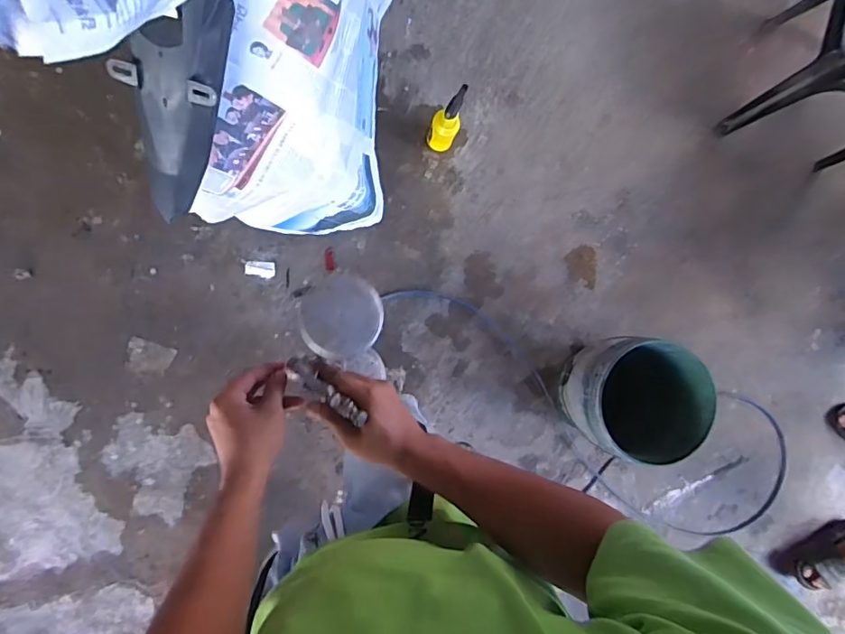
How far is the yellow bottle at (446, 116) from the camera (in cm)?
137.8
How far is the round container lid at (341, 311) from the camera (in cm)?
48.1
